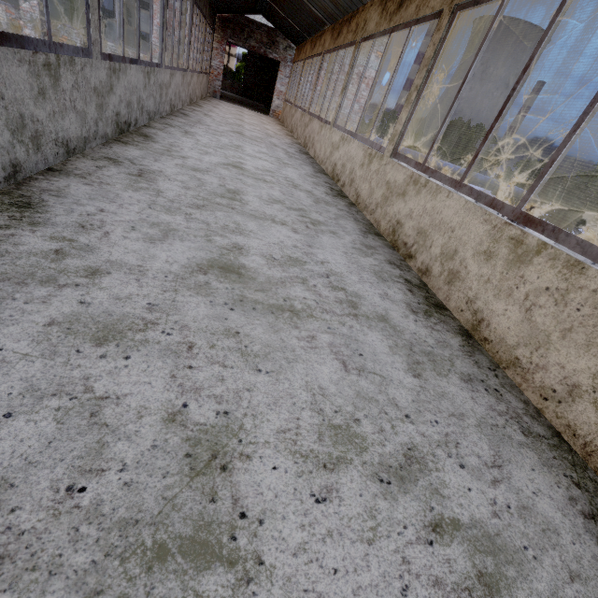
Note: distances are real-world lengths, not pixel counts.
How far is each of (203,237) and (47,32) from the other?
193 cm

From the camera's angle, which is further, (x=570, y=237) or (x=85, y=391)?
(x=570, y=237)

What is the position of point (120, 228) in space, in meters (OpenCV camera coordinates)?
(-1.24, -0.49, 2.07)

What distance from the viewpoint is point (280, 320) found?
1762 millimetres

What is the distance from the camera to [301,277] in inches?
89.6

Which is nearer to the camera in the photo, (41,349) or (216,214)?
(41,349)

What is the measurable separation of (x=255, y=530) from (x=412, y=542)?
533 mm

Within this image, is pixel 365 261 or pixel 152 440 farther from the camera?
pixel 365 261

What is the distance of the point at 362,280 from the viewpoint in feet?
8.32

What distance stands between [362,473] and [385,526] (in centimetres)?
17

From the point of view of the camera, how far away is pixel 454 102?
2963 millimetres

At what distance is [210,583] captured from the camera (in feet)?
2.55

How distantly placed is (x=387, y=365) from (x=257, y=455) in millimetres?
930

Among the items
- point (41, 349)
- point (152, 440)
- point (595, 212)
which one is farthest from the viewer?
point (595, 212)

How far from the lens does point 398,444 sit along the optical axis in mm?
1301

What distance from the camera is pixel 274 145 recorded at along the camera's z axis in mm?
7379

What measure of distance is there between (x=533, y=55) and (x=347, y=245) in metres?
1.98

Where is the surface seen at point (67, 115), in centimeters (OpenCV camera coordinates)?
(-209, -166, 270)

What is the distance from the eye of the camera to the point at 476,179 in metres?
15.8

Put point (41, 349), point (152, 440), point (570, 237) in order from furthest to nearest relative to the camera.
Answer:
point (570, 237)
point (41, 349)
point (152, 440)

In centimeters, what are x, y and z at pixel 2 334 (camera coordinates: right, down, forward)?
(-116, 14, 117)

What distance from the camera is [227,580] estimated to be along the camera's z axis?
0.79 meters

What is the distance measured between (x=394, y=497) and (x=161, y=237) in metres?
2.05
